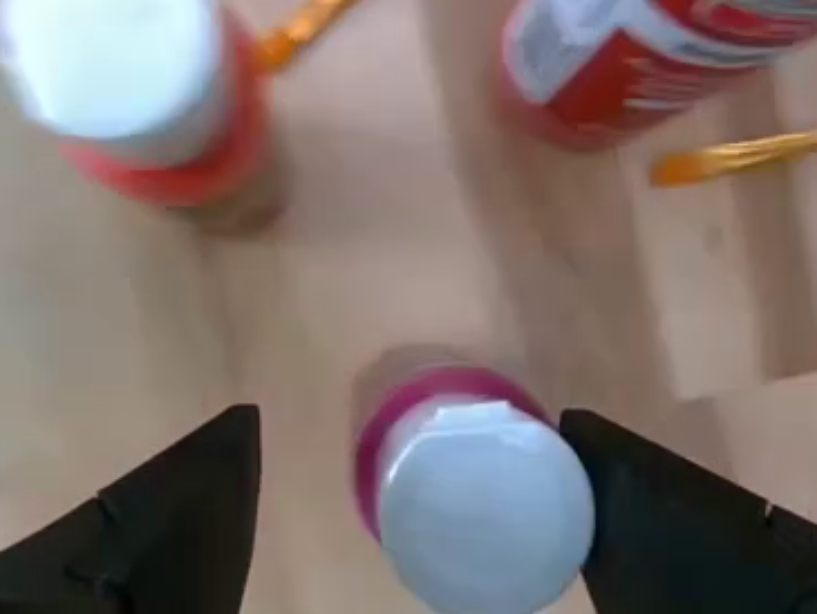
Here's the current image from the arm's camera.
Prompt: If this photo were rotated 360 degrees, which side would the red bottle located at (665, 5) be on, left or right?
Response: right

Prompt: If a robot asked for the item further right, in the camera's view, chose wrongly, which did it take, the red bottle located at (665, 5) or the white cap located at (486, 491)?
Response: the white cap

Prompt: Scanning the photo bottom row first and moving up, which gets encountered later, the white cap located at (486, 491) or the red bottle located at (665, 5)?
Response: the red bottle

